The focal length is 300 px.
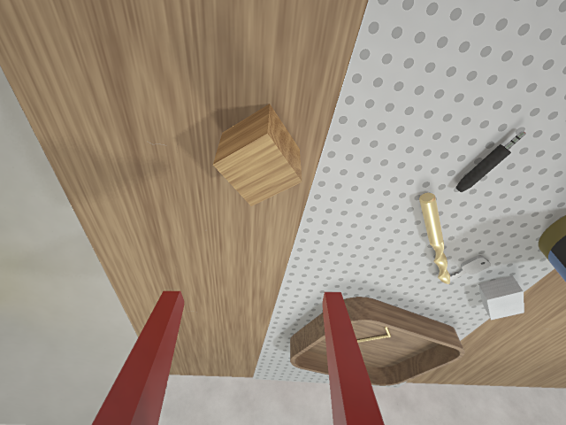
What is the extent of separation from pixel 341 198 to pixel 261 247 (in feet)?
0.298

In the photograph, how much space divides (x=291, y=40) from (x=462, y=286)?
1.005ft

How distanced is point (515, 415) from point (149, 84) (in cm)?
89.7

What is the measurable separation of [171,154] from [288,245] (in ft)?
0.429

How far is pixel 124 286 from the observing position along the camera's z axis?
12.95 inches

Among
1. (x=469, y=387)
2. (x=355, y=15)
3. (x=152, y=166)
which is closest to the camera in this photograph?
(x=355, y=15)

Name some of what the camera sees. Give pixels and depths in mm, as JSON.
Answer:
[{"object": "tray", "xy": [386, 351], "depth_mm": 439}, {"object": "hex key", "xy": [376, 336], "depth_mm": 401}, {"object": "block", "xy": [259, 157], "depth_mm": 172}, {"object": "plug", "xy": [487, 164], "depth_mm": 212}]

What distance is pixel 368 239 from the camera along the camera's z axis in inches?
10.90

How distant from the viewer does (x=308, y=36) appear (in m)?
0.165

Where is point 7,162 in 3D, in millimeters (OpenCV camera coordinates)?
(-1004, -182, 1099)

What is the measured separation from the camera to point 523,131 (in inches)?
7.78

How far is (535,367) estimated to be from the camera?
49.0cm

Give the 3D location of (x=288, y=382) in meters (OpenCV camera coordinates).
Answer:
(0.012, 0.365, 0.646)

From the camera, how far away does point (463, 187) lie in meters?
0.225

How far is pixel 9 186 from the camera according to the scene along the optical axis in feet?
3.851

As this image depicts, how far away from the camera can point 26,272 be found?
1.556 m

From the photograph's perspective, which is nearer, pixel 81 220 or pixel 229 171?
pixel 229 171

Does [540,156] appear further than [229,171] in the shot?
Yes
